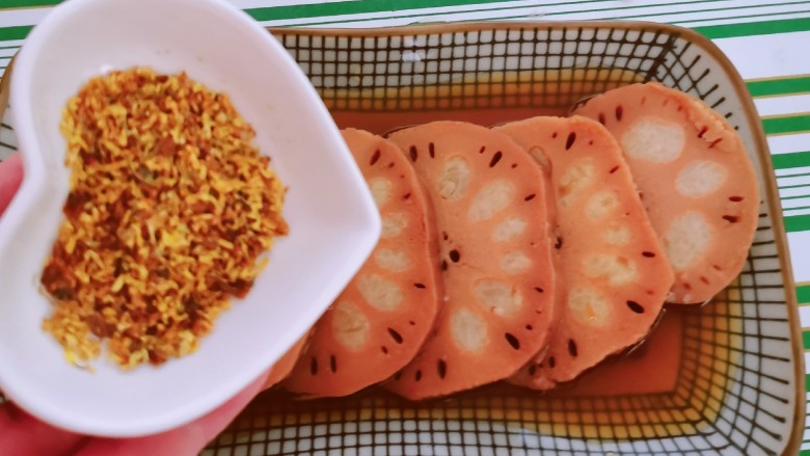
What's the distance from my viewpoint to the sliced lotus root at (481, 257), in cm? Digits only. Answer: 25.1
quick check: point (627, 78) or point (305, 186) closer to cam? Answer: point (305, 186)
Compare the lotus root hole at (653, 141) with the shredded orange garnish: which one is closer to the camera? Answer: shredded orange garnish
